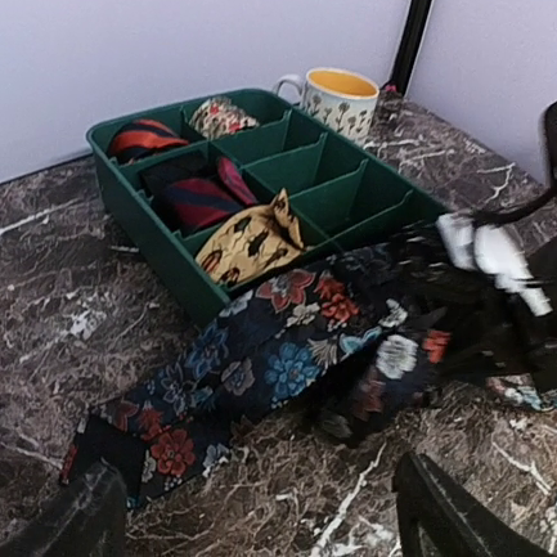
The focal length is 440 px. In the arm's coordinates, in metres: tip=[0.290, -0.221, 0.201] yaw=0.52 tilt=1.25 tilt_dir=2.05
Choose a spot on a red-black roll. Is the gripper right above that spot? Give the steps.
Red-black roll: pixel (144, 138)
Where the gripper would land: below the picture
Error right in the picture ≈ -0.096 m
Error up in the picture ≈ 0.352 m
Picture right, in the arm's axes = (cos(yaw), sin(yaw)) = (cos(0.52), sin(0.52)) = (0.868, 0.497)
Picture up, in the arm's axes = (-sin(yaw), cos(yaw)) = (-0.497, 0.868)
Move = error right × picture right + error up × picture up = -0.096 × (0.868, 0.497) + 0.352 × (-0.497, 0.868) = (-0.258, 0.258) m
Goal = tip + move = (0.290, -0.221) + (-0.258, 0.258) = (0.032, 0.037) m
Distance to move = √((-0.258)² + 0.258²) = 0.365 m
Lined up (within 0.02 m)? 0.365 ≥ 0.02, so no
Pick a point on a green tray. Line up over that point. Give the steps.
Green tray: pixel (144, 227)
Where the gripper would land: below the picture
Error right in the picture ≈ -0.075 m
Error up in the picture ≈ 0.241 m
Picture right, in the arm's axes = (cos(yaw), sin(yaw)) = (cos(0.52), sin(0.52)) = (0.868, 0.497)
Picture up, in the arm's axes = (-sin(yaw), cos(yaw)) = (-0.497, 0.868)
Move = error right × picture right + error up × picture up = -0.075 × (0.868, 0.497) + 0.241 × (-0.497, 0.868) = (-0.185, 0.172) m
Goal = tip + move = (0.290, -0.221) + (-0.185, 0.172) = (0.105, -0.049) m
Distance to move = √((-0.185)² + 0.172²) = 0.253 m
Lined up already (within 0.02 m)? 0.253 ≥ 0.02, so no
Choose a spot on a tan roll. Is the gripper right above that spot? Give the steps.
Tan roll: pixel (251, 242)
Where the gripper would land: below the picture
Error right in the picture ≈ 0.012 m
Error up in the picture ≈ 0.225 m
Picture right, in the arm's axes = (cos(yaw), sin(yaw)) = (cos(0.52), sin(0.52)) = (0.868, 0.497)
Picture up, in the arm's axes = (-sin(yaw), cos(yaw)) = (-0.497, 0.868)
Move = error right × picture right + error up × picture up = 0.012 × (0.868, 0.497) + 0.225 × (-0.497, 0.868) = (-0.101, 0.201) m
Goal = tip + move = (0.290, -0.221) + (-0.101, 0.201) = (0.189, -0.020) m
Distance to move = √((-0.101)² + 0.201²) = 0.225 m
Lined up (within 0.02 m)? 0.225 ≥ 0.02, so no
